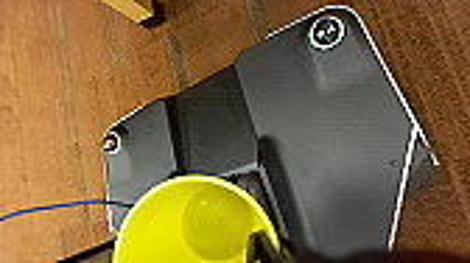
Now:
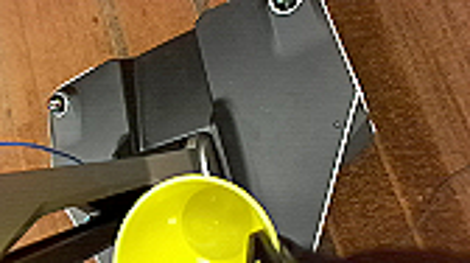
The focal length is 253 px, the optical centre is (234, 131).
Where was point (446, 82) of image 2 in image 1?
out of view
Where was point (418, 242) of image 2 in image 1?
out of view
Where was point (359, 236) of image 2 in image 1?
out of view
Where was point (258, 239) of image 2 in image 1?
on the gripper
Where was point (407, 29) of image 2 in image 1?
out of view
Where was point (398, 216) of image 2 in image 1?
out of view
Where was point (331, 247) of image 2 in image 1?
out of view
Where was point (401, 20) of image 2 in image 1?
out of view
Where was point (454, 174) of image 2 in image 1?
out of view
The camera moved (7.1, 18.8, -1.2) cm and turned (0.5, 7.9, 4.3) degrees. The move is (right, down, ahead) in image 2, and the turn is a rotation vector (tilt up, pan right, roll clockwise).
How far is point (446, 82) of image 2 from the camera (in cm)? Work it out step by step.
Same point in image 1: out of view, so can't triangulate
Estimated depth ≈ 58.3 cm
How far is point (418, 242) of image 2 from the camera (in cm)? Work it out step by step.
Same point in image 1: out of view, so can't triangulate
Estimated depth ≈ 58.3 cm
